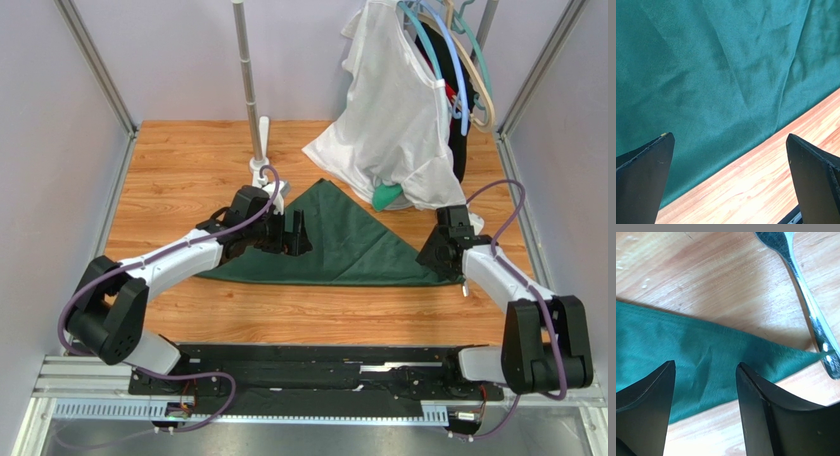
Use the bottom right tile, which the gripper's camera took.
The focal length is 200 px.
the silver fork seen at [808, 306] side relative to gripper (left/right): right
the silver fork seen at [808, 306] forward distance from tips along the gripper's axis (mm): 27
